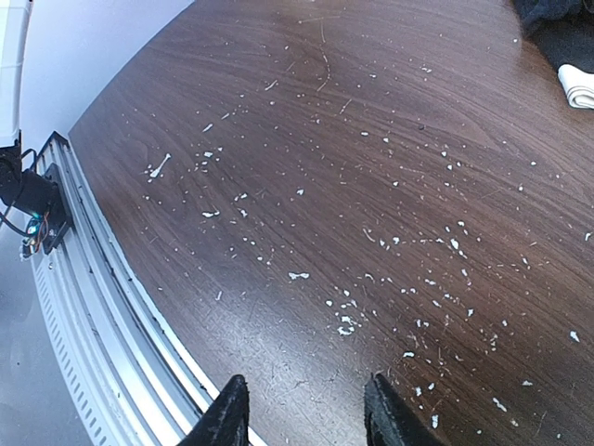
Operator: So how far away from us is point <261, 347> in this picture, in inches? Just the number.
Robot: 8.1
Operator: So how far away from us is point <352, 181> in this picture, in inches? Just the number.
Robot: 9.1
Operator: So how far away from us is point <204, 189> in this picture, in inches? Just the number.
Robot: 11.0
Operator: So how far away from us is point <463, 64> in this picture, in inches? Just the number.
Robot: 9.4
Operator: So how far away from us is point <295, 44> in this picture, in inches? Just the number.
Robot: 12.7
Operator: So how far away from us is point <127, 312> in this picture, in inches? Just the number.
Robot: 10.3
